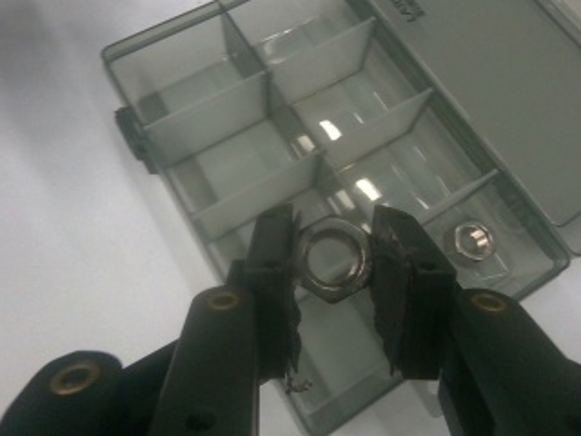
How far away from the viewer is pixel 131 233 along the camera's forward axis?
0.675 feet

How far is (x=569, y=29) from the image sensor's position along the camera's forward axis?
0.242m

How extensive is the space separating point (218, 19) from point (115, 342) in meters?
0.170

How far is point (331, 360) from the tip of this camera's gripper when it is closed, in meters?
0.097

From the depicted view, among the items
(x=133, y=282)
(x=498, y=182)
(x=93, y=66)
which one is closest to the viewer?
(x=498, y=182)

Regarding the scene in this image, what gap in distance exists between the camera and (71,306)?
195 mm

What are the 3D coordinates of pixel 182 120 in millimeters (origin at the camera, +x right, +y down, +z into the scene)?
(-50, -45, 184)

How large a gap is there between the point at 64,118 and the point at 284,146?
0.127 meters

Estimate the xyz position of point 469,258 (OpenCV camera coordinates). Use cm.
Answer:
(9.0, 2.0, 19.7)

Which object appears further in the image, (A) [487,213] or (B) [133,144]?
(A) [487,213]

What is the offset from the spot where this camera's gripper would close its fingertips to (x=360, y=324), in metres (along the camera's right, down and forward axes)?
(0.024, 0.045, 0.080)

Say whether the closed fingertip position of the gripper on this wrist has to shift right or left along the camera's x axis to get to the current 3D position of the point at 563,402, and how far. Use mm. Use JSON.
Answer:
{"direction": "right", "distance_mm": 23}

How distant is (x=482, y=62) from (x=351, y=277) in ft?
0.674

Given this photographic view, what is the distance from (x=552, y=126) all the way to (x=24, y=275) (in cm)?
29.8

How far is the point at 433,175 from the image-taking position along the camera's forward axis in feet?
0.705

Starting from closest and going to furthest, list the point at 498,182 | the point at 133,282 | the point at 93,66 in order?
the point at 498,182 < the point at 133,282 < the point at 93,66

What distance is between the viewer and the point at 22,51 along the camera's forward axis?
0.238 metres

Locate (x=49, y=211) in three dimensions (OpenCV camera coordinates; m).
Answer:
(-0.128, -0.003, 0.209)

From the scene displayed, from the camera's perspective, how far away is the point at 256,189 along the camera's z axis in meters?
0.176

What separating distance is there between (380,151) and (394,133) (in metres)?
0.013

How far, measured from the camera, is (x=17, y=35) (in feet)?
0.792

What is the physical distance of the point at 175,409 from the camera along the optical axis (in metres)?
0.048

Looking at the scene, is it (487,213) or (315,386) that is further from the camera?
(487,213)

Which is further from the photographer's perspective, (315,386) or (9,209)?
(9,209)

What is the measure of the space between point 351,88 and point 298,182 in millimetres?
76

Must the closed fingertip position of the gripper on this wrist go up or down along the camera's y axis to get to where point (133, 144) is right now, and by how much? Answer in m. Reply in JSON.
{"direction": "up", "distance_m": 0.040}

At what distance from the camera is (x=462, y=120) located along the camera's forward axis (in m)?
0.181
